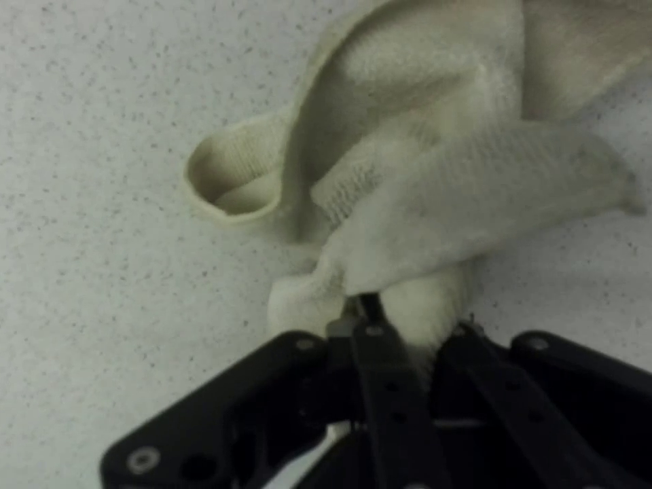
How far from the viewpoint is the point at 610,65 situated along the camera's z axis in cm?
16.5

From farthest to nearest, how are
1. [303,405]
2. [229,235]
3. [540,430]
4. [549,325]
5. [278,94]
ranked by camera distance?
[549,325] > [229,235] > [278,94] > [303,405] > [540,430]

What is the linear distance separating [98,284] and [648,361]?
282 mm

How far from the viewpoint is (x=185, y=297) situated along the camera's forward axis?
230mm

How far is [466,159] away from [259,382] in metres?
0.078

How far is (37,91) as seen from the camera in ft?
0.585

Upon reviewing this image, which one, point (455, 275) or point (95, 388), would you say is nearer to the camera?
point (455, 275)

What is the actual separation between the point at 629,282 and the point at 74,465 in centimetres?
31.0

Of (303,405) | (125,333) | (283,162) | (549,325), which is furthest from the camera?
(549,325)

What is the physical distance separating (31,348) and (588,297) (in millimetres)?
274

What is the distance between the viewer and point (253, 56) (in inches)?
7.06

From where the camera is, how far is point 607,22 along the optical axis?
15.9 centimetres

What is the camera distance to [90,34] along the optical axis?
171 millimetres

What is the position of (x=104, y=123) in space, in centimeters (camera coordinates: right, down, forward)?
(-8.5, -4.7, 18.7)

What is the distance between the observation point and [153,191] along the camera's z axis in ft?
0.663

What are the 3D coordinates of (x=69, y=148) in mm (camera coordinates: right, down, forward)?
(-101, -38, 190)

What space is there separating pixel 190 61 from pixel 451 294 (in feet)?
0.404

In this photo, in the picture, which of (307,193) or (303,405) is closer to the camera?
(303,405)

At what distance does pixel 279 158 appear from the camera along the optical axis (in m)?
0.167

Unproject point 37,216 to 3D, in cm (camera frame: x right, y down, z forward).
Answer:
(-12.3, -1.2, 20.3)

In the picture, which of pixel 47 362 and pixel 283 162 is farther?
pixel 47 362

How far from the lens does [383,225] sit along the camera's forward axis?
0.451 ft

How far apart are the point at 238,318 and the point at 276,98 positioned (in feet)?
0.352
